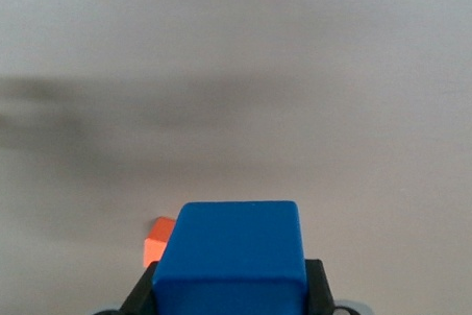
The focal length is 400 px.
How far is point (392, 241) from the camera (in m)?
0.520
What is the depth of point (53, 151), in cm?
54.8
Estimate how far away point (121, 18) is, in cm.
45.3
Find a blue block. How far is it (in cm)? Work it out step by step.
Position in the image: (230, 286)
Edge pixels: (154, 290), (306, 290)
Apparent span = 306 - 154 = 152 px
True span ≈ 4.9 cm
Depth = focal length · true span / apparent span = 400 · 4.9 / 152 = 12.9 cm
